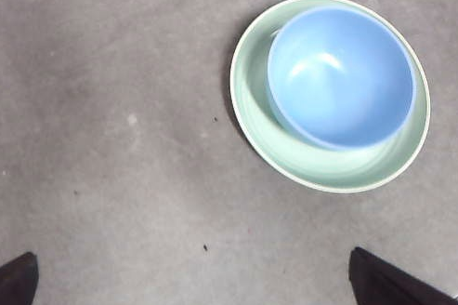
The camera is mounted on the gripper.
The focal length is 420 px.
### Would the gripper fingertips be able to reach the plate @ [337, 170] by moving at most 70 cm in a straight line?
yes

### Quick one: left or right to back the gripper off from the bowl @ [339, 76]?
left

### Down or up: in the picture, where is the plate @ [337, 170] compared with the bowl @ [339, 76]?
down

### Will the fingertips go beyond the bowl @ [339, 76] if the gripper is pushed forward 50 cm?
yes

